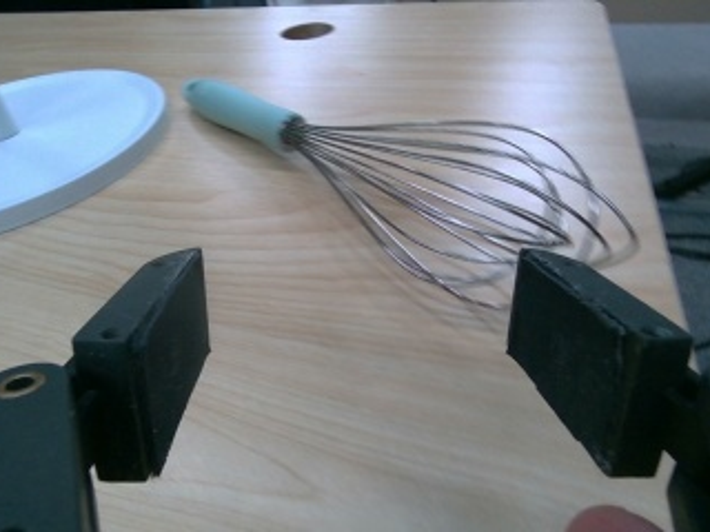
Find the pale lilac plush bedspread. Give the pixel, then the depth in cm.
This photo doesn't show any pale lilac plush bedspread.

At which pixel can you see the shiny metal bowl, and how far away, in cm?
I don't see any shiny metal bowl in this image.

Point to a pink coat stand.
I can't tell, because I don't see any pink coat stand.

